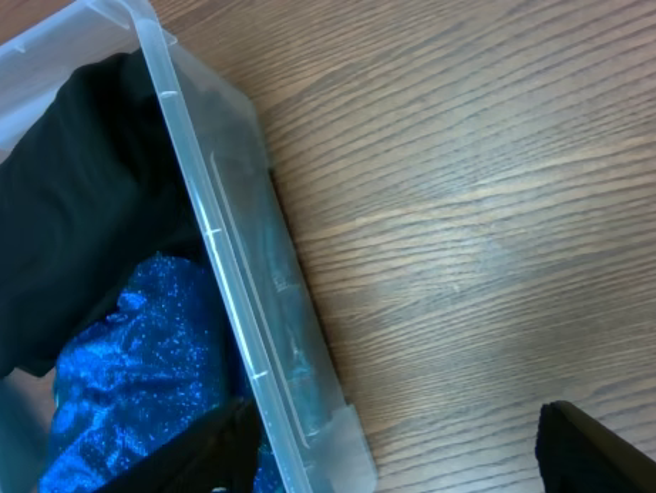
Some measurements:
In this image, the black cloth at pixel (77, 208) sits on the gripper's left.
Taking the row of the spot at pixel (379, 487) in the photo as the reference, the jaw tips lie above it.
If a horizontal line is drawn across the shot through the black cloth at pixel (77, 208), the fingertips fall below it.
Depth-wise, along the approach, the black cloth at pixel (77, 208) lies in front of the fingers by 6.8 inches.
